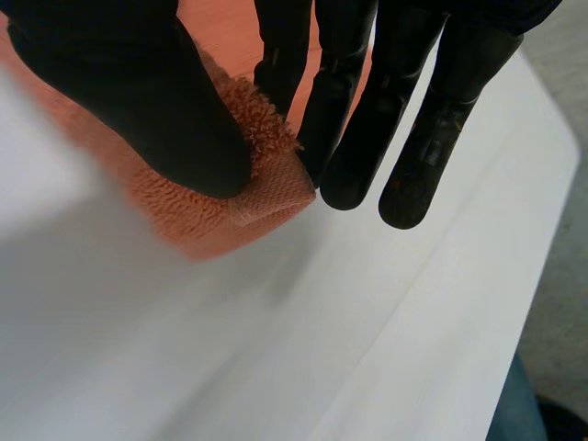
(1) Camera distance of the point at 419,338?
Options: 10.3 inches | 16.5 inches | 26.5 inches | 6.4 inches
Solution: 10.3 inches
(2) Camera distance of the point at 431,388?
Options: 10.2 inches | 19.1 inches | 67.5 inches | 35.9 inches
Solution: 10.2 inches
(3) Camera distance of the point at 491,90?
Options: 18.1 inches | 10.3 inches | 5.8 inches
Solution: 18.1 inches
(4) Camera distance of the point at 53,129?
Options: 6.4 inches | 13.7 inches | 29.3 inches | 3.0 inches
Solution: 6.4 inches
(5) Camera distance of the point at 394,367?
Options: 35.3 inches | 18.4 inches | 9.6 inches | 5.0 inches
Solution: 9.6 inches
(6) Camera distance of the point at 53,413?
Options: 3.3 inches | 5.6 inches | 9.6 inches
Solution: 5.6 inches
